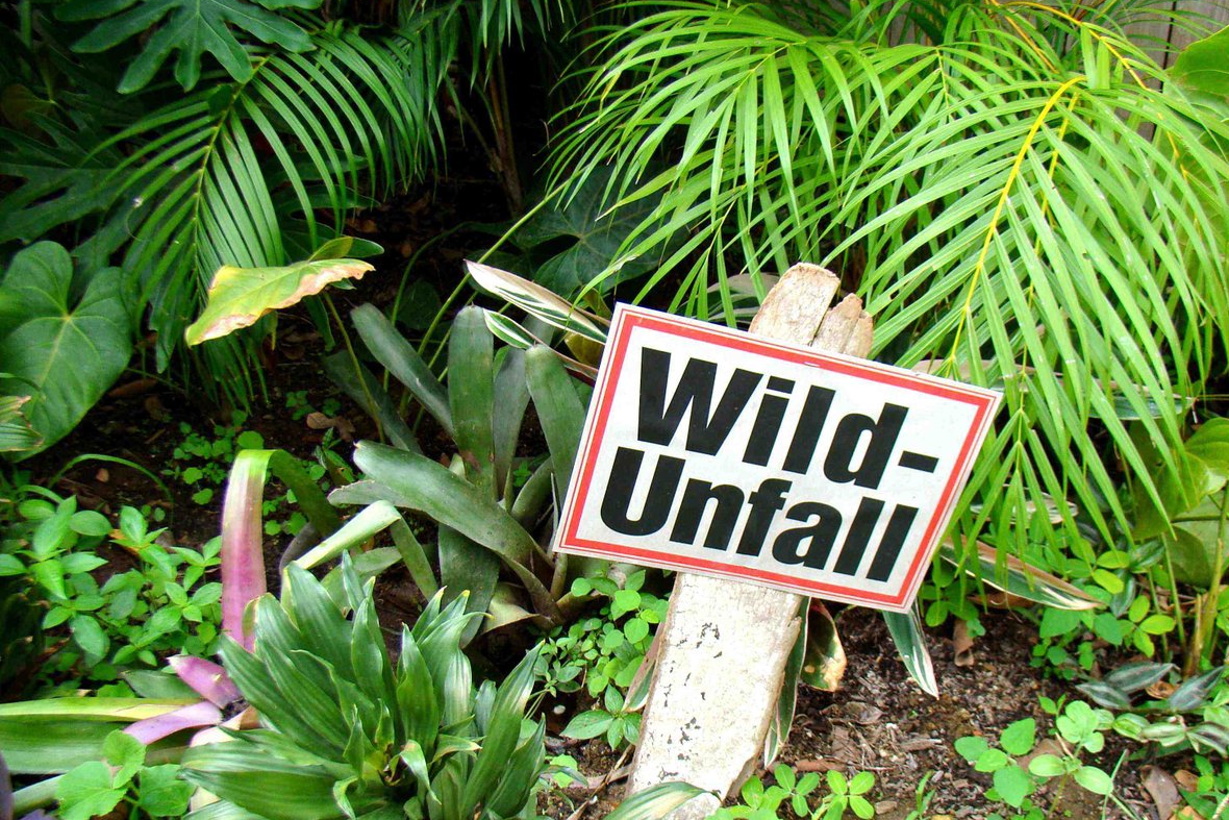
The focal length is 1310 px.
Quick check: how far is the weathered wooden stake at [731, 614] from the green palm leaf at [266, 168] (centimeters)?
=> 71.0 cm
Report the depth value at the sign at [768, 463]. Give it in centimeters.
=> 90.7 cm
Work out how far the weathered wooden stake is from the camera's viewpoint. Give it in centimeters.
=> 100.4 cm
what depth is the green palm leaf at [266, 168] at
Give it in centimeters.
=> 132.2 cm
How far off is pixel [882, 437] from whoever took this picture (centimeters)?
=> 90.8 cm
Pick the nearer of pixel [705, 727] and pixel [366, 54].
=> Pixel [705, 727]
